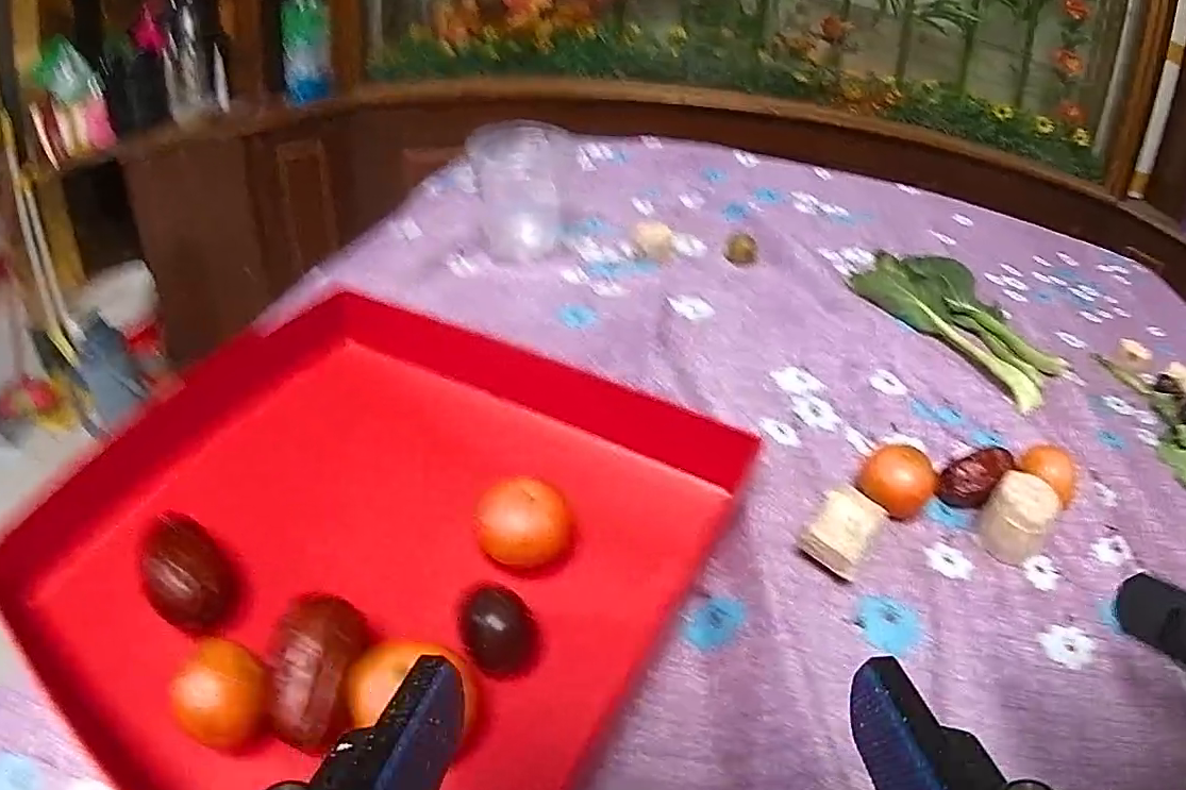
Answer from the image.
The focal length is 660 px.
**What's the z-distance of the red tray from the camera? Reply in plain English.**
Roughly 29.0cm from the viewpoint.

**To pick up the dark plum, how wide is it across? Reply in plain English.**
Maybe 2.3cm.

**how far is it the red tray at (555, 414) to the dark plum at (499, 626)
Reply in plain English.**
Roughly 12.6cm.

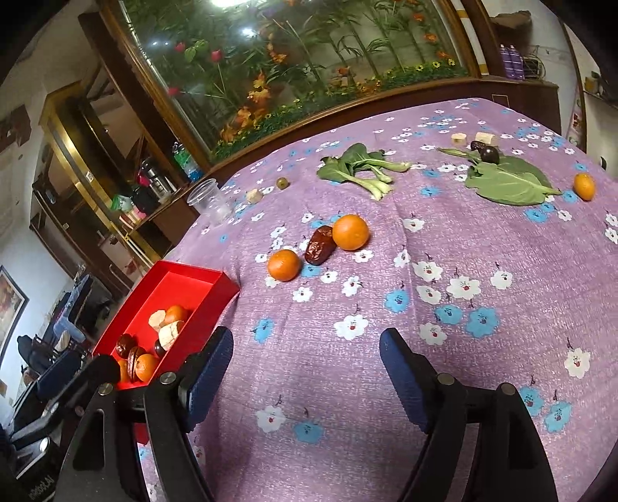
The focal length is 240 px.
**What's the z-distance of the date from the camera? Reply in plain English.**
Roughly 24.1cm from the viewpoint.

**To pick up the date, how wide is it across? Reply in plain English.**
Maybe 2.7cm.

